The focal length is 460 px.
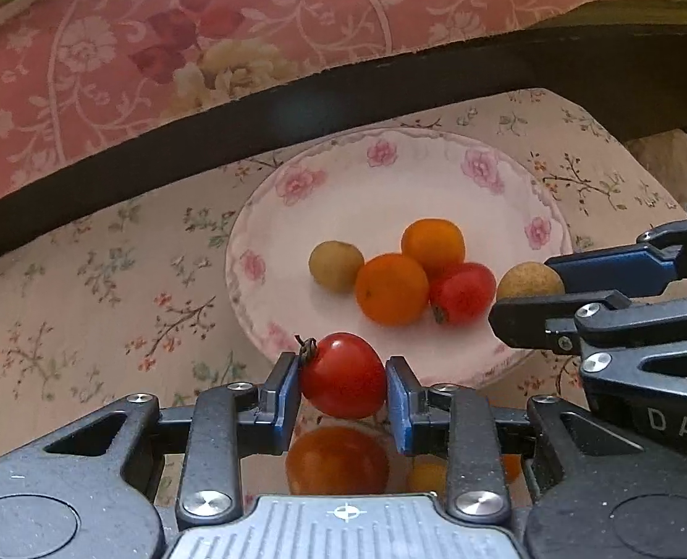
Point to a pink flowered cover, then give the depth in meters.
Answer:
[224,28], 0.269 meters

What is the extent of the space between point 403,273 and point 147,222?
0.198 meters

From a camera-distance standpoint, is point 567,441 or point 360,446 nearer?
point 567,441

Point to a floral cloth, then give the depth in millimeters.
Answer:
[57,300], 277 millimeters

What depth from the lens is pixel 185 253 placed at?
0.959 ft

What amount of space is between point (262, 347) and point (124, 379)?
9.8 centimetres

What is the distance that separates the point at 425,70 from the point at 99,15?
24.2 cm

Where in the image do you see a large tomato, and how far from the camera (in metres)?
(338,461), 0.171 metres

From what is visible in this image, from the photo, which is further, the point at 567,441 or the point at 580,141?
the point at 580,141

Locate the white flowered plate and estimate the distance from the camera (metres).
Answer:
[477,170], 0.276 metres

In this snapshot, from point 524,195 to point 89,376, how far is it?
27.8 centimetres

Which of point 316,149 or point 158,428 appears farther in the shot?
point 316,149

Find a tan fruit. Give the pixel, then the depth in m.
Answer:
[335,264], 0.238 m

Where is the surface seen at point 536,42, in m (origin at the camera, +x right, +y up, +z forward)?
(0.164, 0.199, 0.330)

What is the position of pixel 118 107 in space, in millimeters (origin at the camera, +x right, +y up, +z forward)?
(-156, 117, 276)

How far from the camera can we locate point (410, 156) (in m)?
0.292

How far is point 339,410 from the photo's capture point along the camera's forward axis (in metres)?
0.146

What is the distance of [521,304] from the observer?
0.144 metres

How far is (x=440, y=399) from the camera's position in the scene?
112 millimetres

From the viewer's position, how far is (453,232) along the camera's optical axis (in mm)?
236

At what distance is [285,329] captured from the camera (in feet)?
0.760

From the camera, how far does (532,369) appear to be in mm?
219

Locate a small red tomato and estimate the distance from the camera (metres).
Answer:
(343, 373), 0.144 metres
